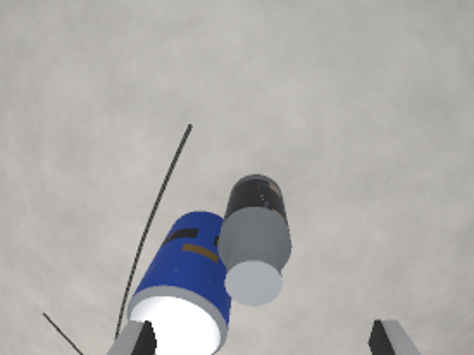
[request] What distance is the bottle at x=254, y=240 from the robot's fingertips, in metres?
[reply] Roughly 0.074 m.
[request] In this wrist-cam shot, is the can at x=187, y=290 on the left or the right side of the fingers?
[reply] Left, no doubt.
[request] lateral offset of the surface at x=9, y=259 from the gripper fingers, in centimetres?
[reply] Approximately 32.8 cm to the left.
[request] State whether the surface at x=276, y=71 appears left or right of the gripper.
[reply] Right!
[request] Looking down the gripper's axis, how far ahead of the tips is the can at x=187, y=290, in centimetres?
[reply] Approximately 6.2 cm.
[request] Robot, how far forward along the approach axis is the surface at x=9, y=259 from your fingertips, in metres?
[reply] 0.177 m from the fingertips.
